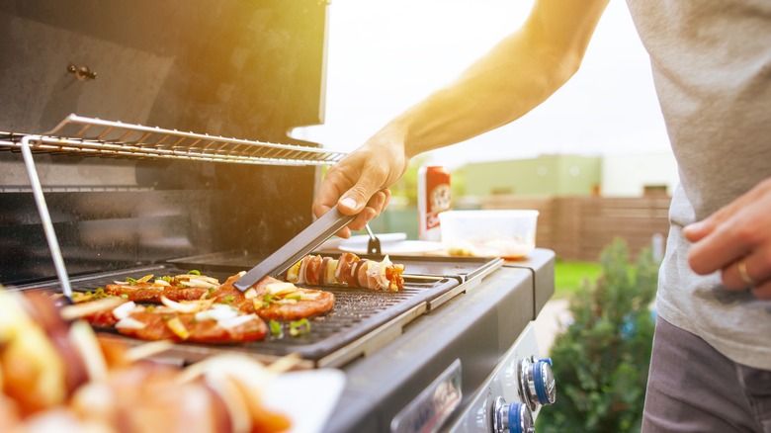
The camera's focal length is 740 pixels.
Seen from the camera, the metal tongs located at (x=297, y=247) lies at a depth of 93 cm.
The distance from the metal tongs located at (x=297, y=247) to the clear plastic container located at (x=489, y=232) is 53 cm.
